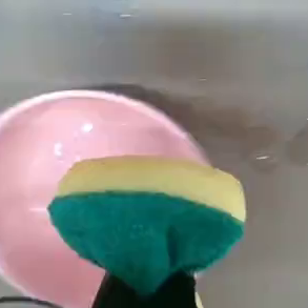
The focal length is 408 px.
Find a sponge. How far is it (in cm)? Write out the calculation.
Pixel: (148, 218)
Edges: (110, 272), (181, 161)
Size in pixels = sqrt((181 - 110)^2 + (272 - 161)^2) = 132 px
Real size: about 4.6 cm
Depth = focal length * real size / size in pixels = 408 * 4.6 / 132 = 14.2 cm
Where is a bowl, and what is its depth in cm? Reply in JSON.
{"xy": [36, 189], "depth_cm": 24.8}
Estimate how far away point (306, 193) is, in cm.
26.8
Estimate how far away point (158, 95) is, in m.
0.245
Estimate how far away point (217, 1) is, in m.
0.224
